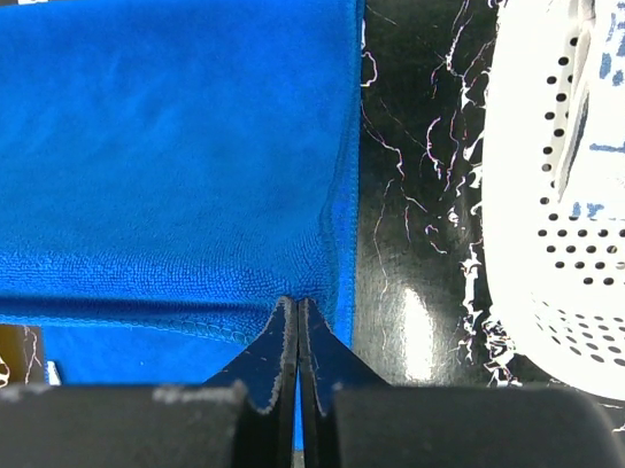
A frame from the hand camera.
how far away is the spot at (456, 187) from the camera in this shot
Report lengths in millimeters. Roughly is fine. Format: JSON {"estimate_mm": 309}
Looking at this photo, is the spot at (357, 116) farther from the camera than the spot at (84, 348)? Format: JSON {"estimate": false}
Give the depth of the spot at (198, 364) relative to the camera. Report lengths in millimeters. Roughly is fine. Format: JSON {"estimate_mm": 375}
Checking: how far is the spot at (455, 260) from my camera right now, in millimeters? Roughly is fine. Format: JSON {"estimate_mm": 318}
